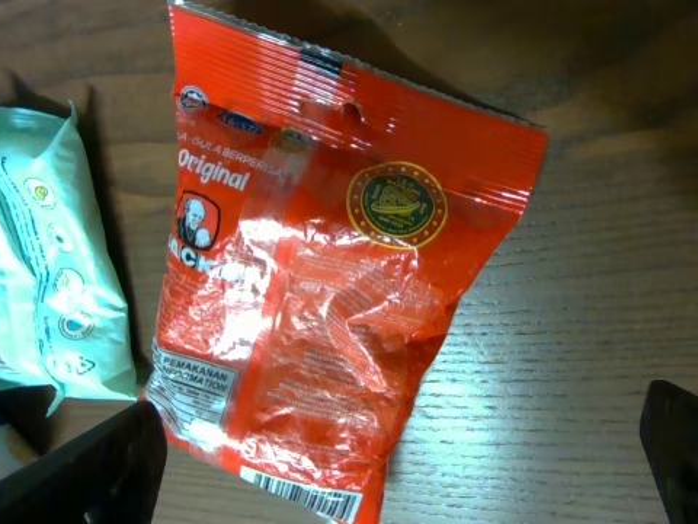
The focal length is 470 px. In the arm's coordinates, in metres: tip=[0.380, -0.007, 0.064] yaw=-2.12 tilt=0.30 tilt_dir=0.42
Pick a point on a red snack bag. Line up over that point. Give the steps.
Red snack bag: pixel (358, 181)
Spot straight below the gripper: (436, 326)
Gap right in the image ≈ -0.023 m
Gap up in the image ≈ 0.046 m
Image right, in the arm's axes = (cos(yaw), sin(yaw)) = (cos(-2.12), sin(-2.12)) = (-0.522, -0.853)
Image up, in the arm's axes = (-sin(yaw), cos(yaw)) = (0.853, -0.522)
Move = gap right * image right + gap up * image up = -0.023 * (-0.522, -0.853) + 0.046 * (0.853, -0.522) = (0.051, -0.004) m
Target = tip + move = (0.380, -0.007) + (0.051, -0.004) = (0.431, -0.011) m
Distance to move = sqrt(0.051^2 + (-0.004)^2) = 0.051 m
Lined up before moving (within 0.02 m)? 0.051 >= 0.02, so no
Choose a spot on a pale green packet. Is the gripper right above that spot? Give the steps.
Pale green packet: pixel (38, 304)
Spot straight below the gripper: (436, 326)
Gap right in the image ≈ -0.163 m
Gap up in the image ≈ -0.008 m, after correcting for the viewing angle (in raw pixels, the point is above the landing spot)
Image right, in the arm's axes = (cos(yaw), sin(yaw)) = (cos(-2.12), sin(-2.12)) = (-0.522, -0.853)
Image up, in the arm's axes = (-sin(yaw), cos(yaw)) = (0.853, -0.522)
Move = gap right * image right + gap up * image up = -0.163 * (-0.522, -0.853) + (-0.008) * (0.853, -0.522) = (0.078, 0.143) m
Target = tip + move = (0.380, -0.007) + (0.078, 0.143) = (0.458, 0.136) m
Distance to move = sqrt(0.078^2 + 0.143^2) = 0.163 m
Lined up (within 0.02 m)? 0.163 >= 0.02, so no
